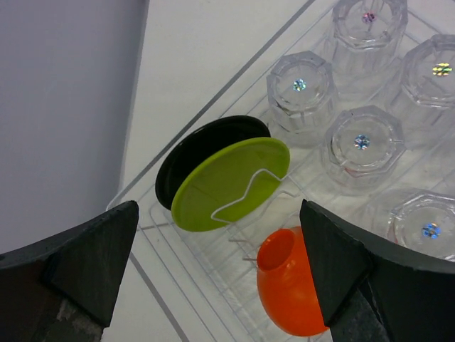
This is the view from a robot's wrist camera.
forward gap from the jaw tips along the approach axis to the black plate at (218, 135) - 13.5 centimeters
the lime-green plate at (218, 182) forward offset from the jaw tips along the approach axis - 10.3 centimeters
